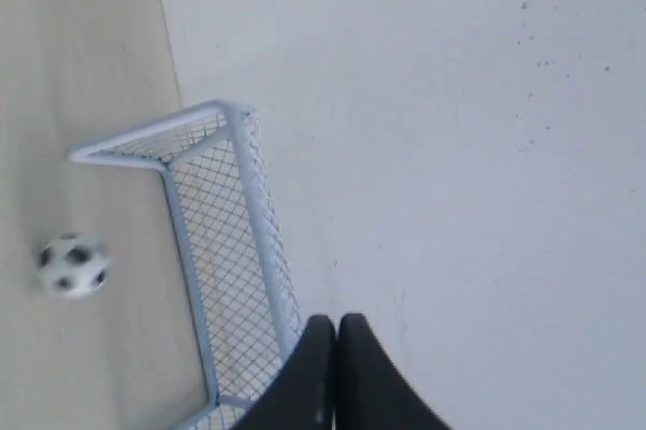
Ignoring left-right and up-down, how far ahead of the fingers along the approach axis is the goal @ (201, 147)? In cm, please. 26.2
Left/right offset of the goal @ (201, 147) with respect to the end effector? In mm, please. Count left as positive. 95
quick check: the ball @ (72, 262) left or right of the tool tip left
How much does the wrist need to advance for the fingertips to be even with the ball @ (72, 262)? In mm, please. 182
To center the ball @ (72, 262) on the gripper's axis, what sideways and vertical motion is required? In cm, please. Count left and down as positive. 15.5, 6.5
